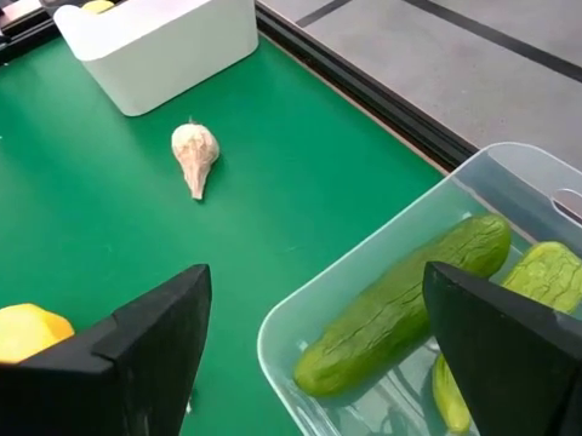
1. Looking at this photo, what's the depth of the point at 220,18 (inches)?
15.8 inches
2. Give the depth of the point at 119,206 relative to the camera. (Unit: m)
0.363 metres
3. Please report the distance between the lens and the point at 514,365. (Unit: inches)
2.8 inches
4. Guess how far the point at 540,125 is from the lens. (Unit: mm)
1347 millimetres
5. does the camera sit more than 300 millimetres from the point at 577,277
no
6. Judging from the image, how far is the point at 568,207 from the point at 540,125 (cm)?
133.9 centimetres
